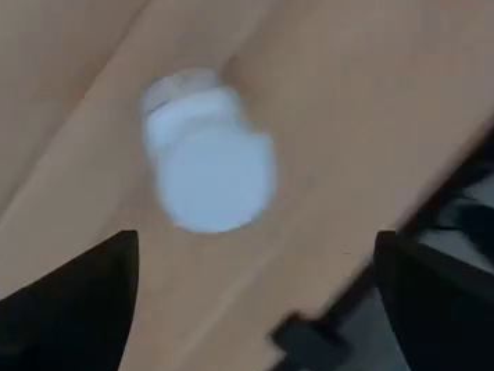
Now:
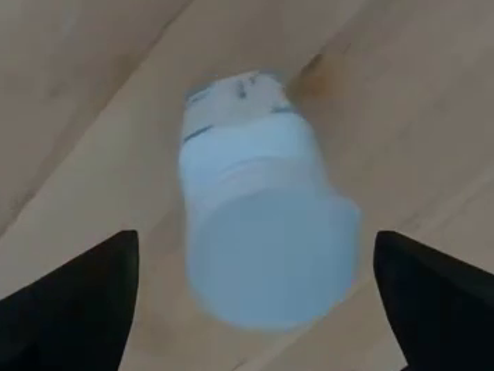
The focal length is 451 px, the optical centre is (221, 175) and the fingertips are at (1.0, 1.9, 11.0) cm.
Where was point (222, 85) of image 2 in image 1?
[168, 78]
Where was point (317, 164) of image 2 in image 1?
[242, 116]
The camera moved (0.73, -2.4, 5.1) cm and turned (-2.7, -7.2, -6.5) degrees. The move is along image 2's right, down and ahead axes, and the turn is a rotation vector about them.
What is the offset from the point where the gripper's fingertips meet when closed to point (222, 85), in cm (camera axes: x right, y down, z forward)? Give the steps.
Same point in image 1: (168, 78)
Lens distortion: small
Corrected for the turn = (168, 78) rotated by (2.7, 7.2, 6.5) degrees = (237, 54)
Shift in y = 54 − 85 = -31 px
Pixels from centre = 54 − 175 = -121 px
Depth = (focal length × move down − pixels from centre × move ahead) ÷ shift = (451 × (-2.4) − (-121) × 5.1) ÷ (-31) = (-1082.4 − (-617.1)) ÷ (-31) = -465.3 ÷ (-31) = 15.0 cm
Right of the camera = (x − centre x) × depth ÷ focal length = (222 − 221) × 15.0 ÷ 451 = 0.0 cm
Down from the camera = (y − centre y) × depth ÷ focal length = (85 − 175) × 15.0 ÷ 451 = -3.0 cm
From the fingertips = (right, down, depth) − fingertips = (0.0, -3.0, 15.0) − (1.0, 1.9, 11.0) = (-1.0, -4.9, 4.0) cm
Between the fingers? no
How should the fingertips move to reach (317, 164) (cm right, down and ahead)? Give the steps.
Same point in image 1: (242, 116)
Lens distortion: small
Corrected for the turn = (242, 116) rotated by (2.7, 7.2, 6.5) degrees = (308, 99)
Shift in y = 99 − 164 = -65 px
Pixels from centre = 99 − 175 = -76 px
Depth = (focal length × move down − pixels from centre × move ahead) ÷ shift = (451 × (-2.4) − (-76) × 5.1) ÷ (-65) = (-1082.4 − (-387.6)) ÷ (-65) = -694.8 ÷ (-65) = 10.7 cm
Right of the camera = (x − centre x) × depth ÷ focal length = (317 − 221) × 10.7 ÷ 451 = 2.3 cm
Down from the camera = (y − centre y) × depth ÷ focal length = (164 − 175) × 10.7 ÷ 451 = -0.3 cm
From the fingertips = (right, down, depth) − fingertips = (2.3, -0.3, 10.7) − (1.0, 1.9, 11.0) = (1.3, -2.2, -0.3) cm
Between the fingers? no
